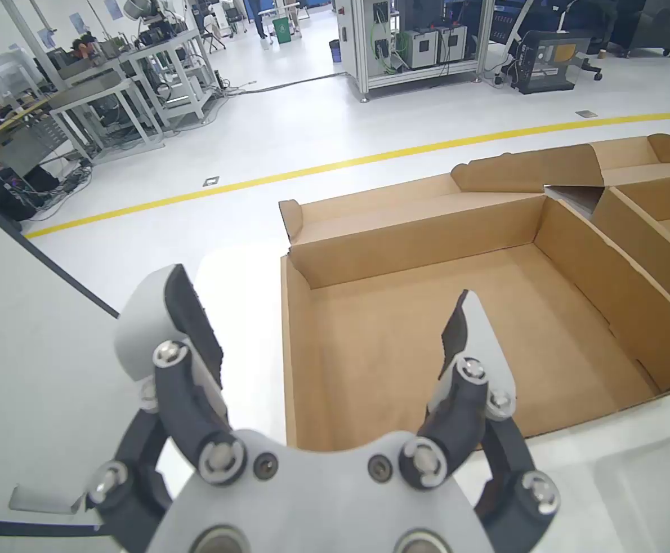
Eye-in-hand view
| the surface at (501,302) distance from lens | 30.0 cm |
| point-to-point distance the surface at (120,190)–the surface at (413,420) | 311.4 cm |
| nearest to cam (the surface at (413,420)|the surface at (519,120)) | the surface at (413,420) |
